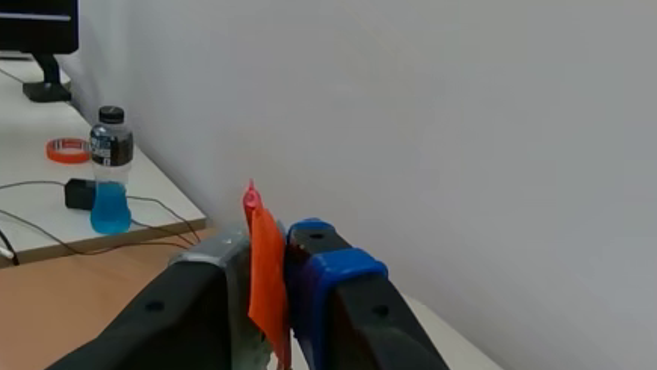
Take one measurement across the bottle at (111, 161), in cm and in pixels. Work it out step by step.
True size ≈ 22.4 cm
Edge pixels: (111, 106), (111, 233)
Size in the image = 233 − 106 = 127 px
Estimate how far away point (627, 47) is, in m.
0.518
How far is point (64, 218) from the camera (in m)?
1.035
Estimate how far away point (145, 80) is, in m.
1.265
